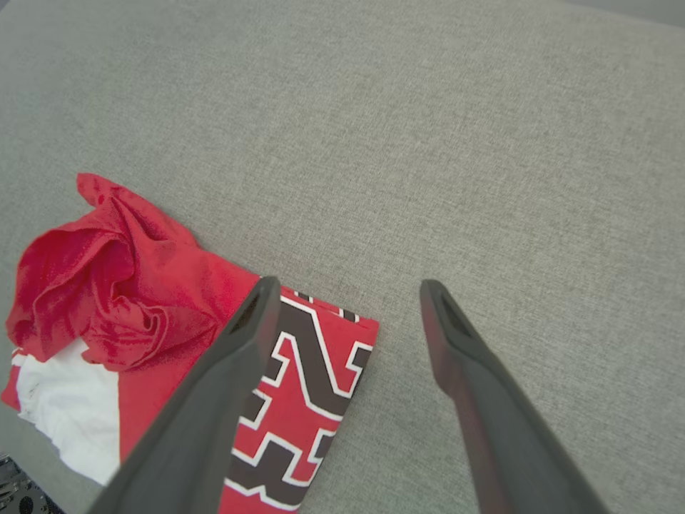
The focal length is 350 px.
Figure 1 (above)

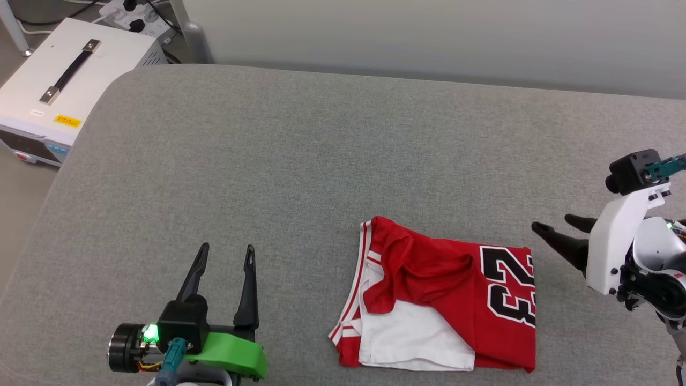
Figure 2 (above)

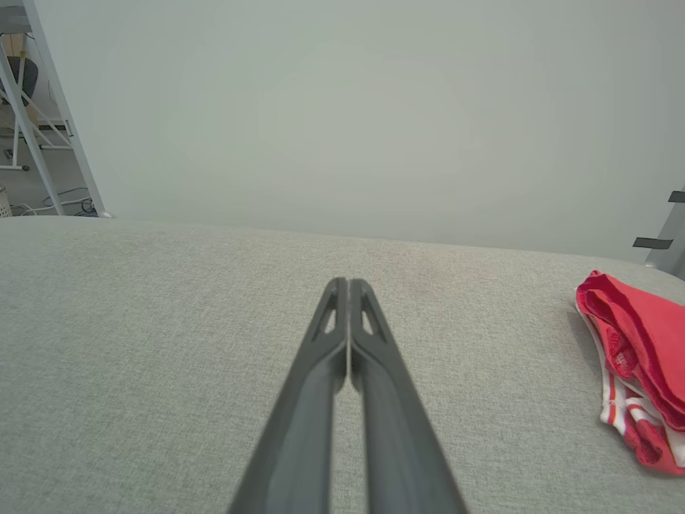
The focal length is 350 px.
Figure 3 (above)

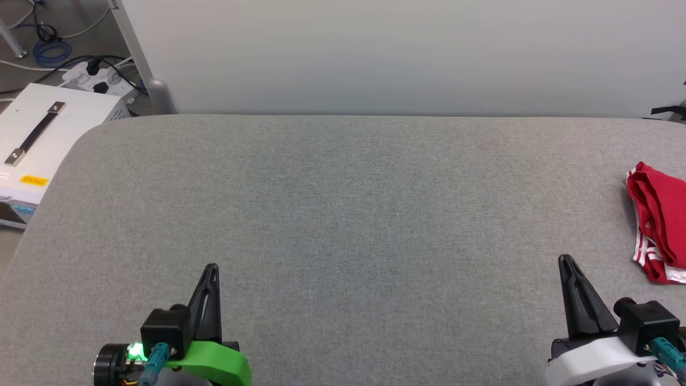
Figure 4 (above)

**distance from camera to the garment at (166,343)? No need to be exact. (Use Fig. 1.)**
~18 cm

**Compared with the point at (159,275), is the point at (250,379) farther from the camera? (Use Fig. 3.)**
No

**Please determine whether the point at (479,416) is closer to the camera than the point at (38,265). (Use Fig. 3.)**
Yes

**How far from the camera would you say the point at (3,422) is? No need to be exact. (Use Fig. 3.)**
~23 cm

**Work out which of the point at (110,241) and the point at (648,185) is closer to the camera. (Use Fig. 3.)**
The point at (110,241)

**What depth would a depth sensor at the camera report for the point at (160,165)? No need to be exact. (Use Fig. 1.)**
~26 cm

